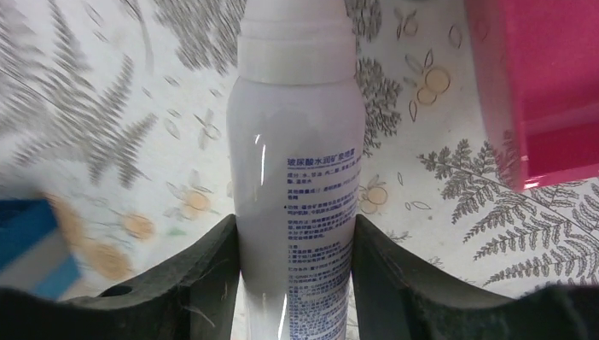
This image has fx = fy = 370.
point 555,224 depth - 17.4 centimeters
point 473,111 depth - 15.8 centimeters
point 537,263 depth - 18.5 centimeters
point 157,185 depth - 19.9 centimeters
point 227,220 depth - 12.9 centimeters
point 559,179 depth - 12.4 centimeters
